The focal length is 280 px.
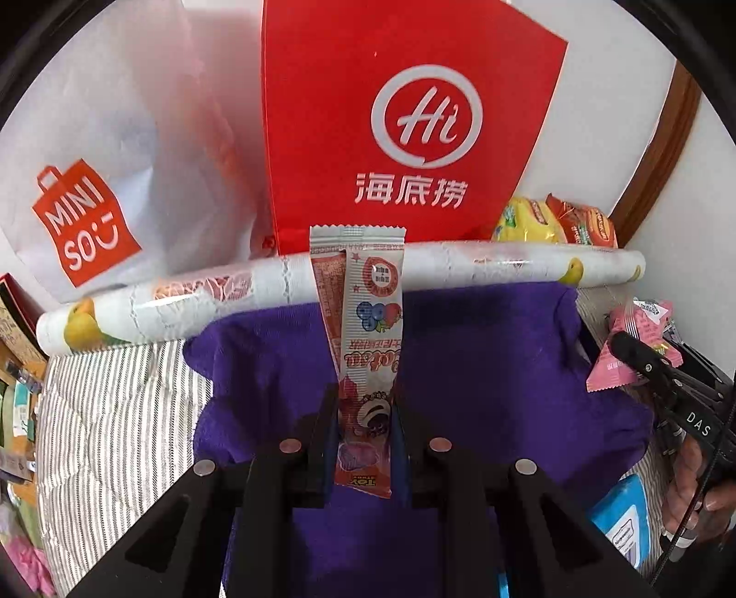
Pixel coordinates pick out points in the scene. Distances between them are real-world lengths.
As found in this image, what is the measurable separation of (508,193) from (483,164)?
0.164 ft

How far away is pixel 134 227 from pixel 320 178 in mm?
139

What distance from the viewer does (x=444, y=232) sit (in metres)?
0.249

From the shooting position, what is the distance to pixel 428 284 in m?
0.212

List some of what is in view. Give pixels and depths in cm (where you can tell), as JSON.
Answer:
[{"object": "slim candy sachet", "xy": [363, 340], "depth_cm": 9.0}, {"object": "striped quilted bedcover", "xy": [114, 414]}, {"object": "purple cloth", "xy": [497, 364], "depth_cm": 21.9}]

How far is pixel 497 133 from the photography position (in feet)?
0.551

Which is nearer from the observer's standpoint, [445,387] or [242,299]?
[242,299]

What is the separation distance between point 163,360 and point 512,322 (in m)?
0.311

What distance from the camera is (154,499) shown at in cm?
12.6

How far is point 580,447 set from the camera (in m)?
0.173

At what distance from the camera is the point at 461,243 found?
220 mm

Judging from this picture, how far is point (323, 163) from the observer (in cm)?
17.7

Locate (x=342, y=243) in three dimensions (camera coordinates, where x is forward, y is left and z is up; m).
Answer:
(0.086, 0.006, 0.024)

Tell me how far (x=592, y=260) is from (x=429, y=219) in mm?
233

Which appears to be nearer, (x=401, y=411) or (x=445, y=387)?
(x=401, y=411)

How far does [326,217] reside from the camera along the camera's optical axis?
216mm

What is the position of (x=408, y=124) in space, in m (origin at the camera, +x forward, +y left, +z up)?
(0.159, -0.031, 0.133)

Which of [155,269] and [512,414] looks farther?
[512,414]
